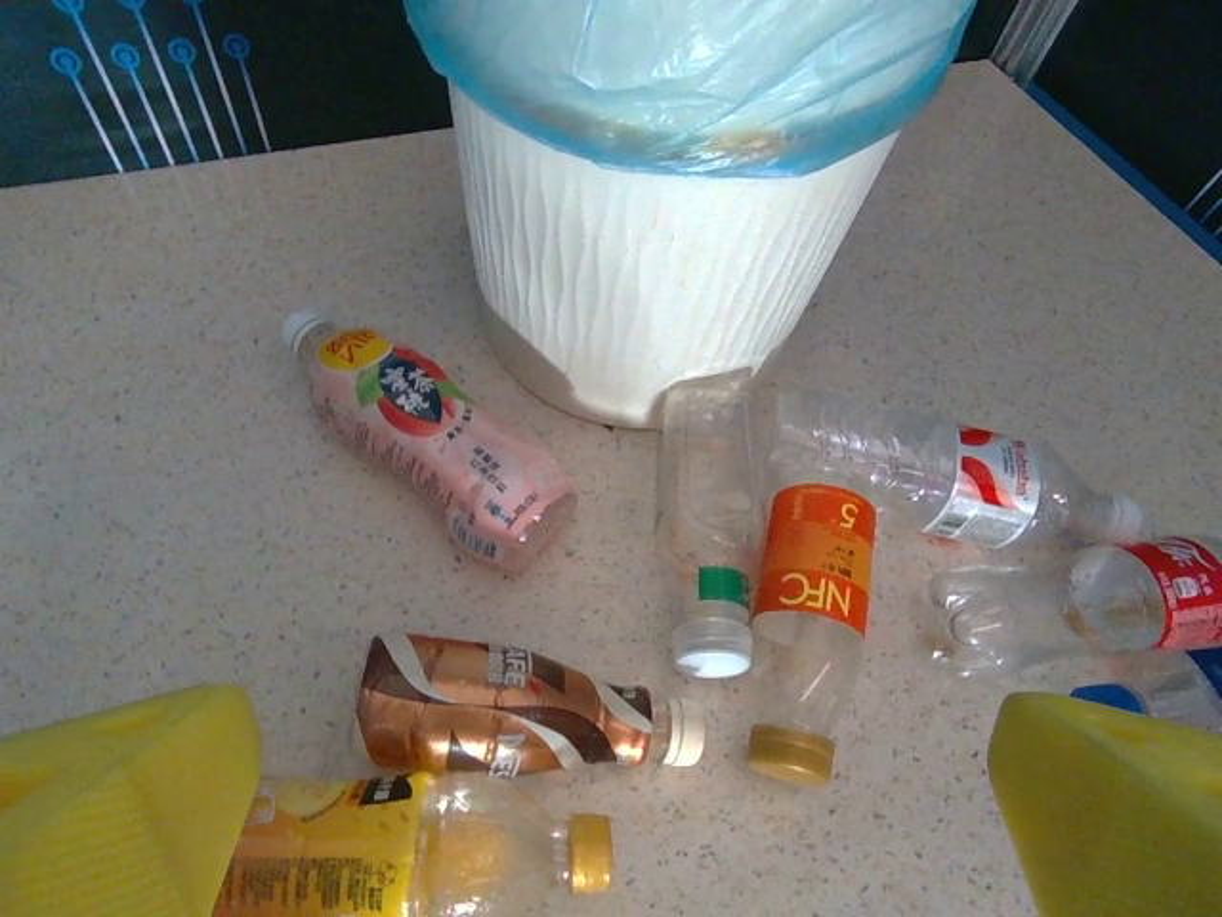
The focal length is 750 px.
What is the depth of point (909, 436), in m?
0.438
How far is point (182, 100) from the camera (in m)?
0.555
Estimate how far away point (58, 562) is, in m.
0.402
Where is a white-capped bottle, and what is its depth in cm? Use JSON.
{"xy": [969, 486], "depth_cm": 42.2}
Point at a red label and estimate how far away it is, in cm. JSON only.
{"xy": [1186, 568], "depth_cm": 40.0}
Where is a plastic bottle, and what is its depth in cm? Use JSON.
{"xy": [384, 396], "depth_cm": 40.8}
